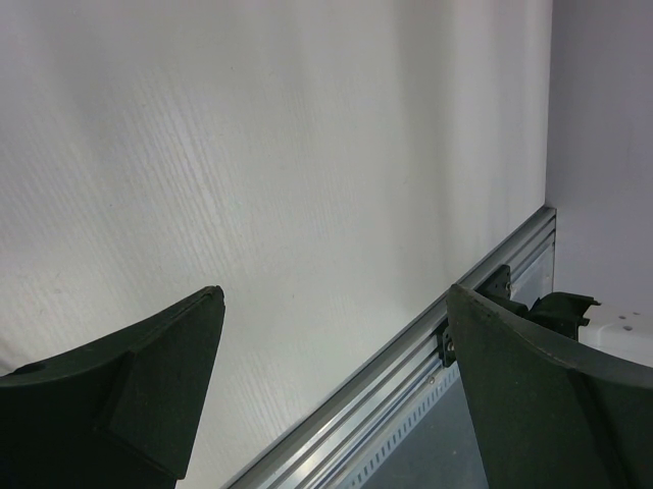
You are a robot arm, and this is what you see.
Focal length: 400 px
Need the closer of point (391, 299) and point (456, 321) to the camera.
Answer: point (456, 321)
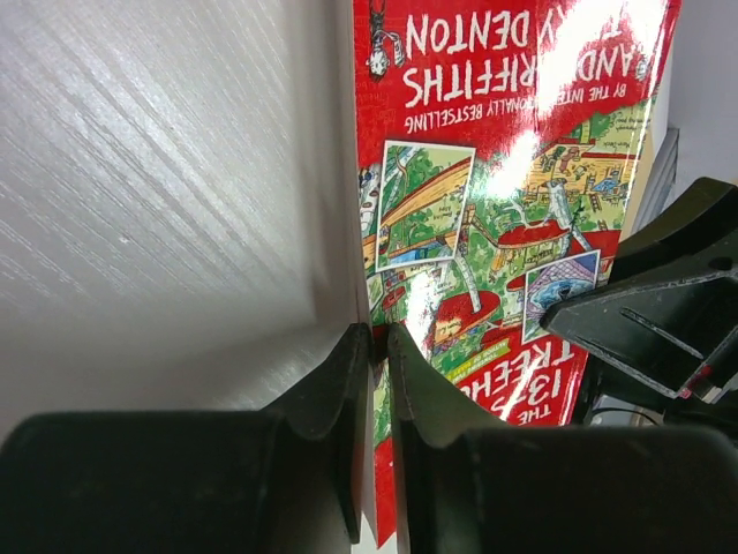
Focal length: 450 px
Need the closer of point (27, 54) and point (487, 324) to the camera.
Answer: point (27, 54)
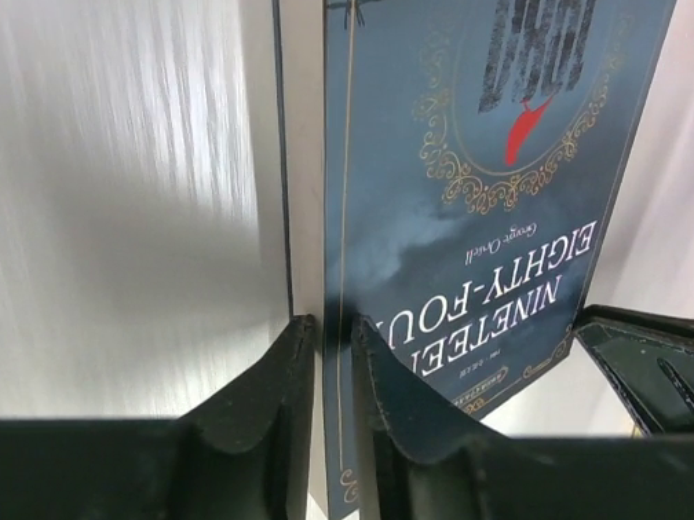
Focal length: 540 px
Need the closer of point (532, 176) and point (428, 7) to the camera.
Answer: point (428, 7)
